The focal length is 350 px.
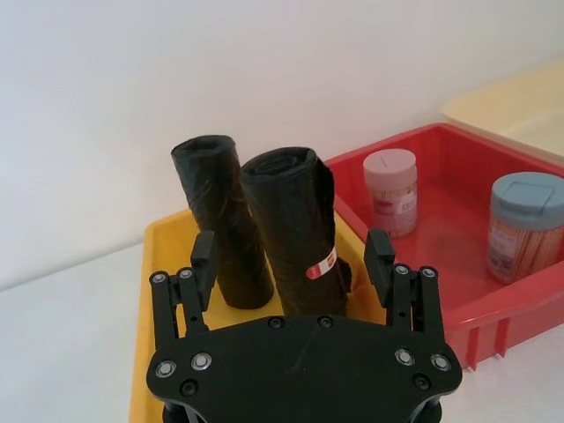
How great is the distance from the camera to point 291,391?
9.4 centimetres

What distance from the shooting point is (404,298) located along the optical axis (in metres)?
0.141

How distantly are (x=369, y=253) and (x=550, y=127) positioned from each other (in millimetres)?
535

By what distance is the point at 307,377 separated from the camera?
0.097 m

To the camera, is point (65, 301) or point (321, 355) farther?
point (65, 301)

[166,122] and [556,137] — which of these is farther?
[556,137]

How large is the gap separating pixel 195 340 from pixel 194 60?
13.57 inches

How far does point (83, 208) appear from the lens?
0.401 meters

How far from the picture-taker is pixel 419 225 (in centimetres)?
38.2

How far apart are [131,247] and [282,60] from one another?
0.299m

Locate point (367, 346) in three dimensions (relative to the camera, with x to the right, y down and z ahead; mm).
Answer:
(26, 41, 105)

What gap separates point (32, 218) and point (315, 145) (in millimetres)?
353

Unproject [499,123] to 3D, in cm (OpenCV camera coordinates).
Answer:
(32.0, -13.0, 50.5)

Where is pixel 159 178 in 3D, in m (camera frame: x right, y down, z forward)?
(-0.146, -0.041, 0.418)

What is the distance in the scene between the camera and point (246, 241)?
0.288 m

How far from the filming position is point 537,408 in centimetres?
22.0

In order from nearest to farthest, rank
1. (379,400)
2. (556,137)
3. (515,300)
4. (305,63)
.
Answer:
(379,400)
(515,300)
(305,63)
(556,137)

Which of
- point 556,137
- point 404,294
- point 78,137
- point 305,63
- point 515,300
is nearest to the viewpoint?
point 404,294

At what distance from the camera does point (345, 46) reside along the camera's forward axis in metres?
0.433

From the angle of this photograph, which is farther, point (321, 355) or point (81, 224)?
point (81, 224)

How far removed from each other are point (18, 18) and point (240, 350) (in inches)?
14.64

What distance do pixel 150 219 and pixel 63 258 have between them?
112 mm

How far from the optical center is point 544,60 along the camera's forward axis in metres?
0.552
